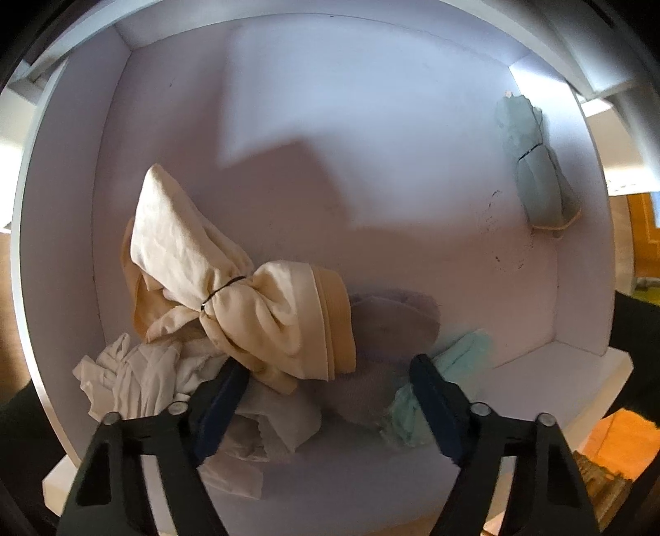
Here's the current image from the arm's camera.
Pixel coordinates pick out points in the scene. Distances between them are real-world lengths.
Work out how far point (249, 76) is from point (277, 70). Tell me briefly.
Approximately 2.2 centimeters.
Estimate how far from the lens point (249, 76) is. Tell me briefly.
Roughly 14.1 centimeters from the viewpoint.
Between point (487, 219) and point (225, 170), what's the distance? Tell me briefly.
approx 18.7 centimeters
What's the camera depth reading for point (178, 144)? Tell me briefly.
14.1 centimeters, roughly.
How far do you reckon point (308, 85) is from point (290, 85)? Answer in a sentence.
The distance is about 1.3 centimeters.
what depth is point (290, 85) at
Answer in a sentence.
I'd estimate 14.3 centimeters.
